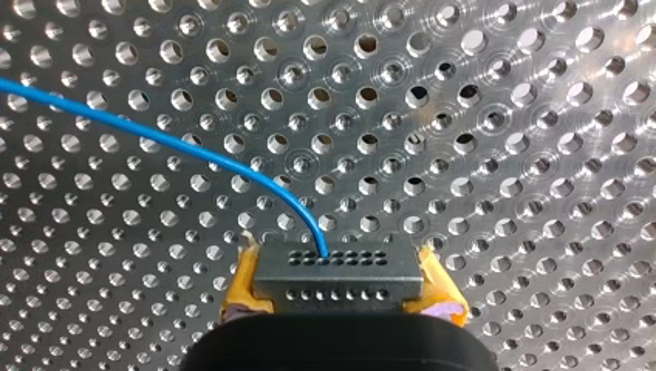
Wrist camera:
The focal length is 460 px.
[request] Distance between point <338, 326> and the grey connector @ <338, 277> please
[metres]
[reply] As the crow flies, point <338, 326> to the grey connector @ <338, 277> is 0.034 m.
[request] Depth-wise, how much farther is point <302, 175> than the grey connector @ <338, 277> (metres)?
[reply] From the camera, point <302, 175> is more distant than the grey connector @ <338, 277> by 0.092 m.
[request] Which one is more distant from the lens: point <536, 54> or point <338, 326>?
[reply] Between point <536, 54> and point <338, 326>, the more distant from the lens is point <536, 54>.
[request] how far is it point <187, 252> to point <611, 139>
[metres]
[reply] Point <187, 252> and point <611, 139> are 0.201 m apart.
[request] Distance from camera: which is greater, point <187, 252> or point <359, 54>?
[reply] Between point <187, 252> and point <359, 54>, the more distant from the lens is point <187, 252>.
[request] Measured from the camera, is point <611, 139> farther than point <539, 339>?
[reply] nope
